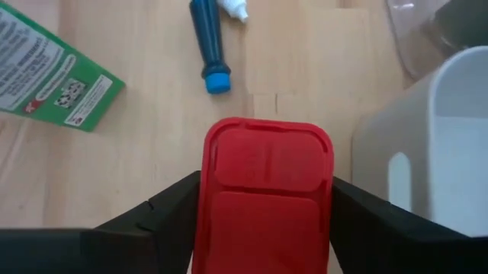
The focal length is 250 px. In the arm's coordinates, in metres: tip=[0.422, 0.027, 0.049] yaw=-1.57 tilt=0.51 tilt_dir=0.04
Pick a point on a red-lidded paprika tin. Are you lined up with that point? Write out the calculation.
Red-lidded paprika tin: at (267, 191)
Where the gripper would land: (266, 180)
Offset right in the image ≈ -0.001 m
Offset up in the image ≈ -0.003 m
Image right, in the arm's axes = (cos(yaw), sin(yaw)) = (cos(-1.57), sin(-1.57)) = (0.001, -1.000)
Image up, in the arm's axes = (-sin(yaw), cos(yaw)) = (1.000, 0.001)
Move = offset right × image right + offset up × image up = -0.001 × (0.001, -1.000) + (-0.003) × (1.000, 0.001) = (-0.003, 0.001) m
Target = tip + move = (0.422, 0.027) + (-0.003, 0.001) = (0.419, 0.028) m
Distance to move = √((-0.003)² + 0.001²) = 0.003 m
Lined up (within 0.02 m)? 0.003 < 0.02, so yes
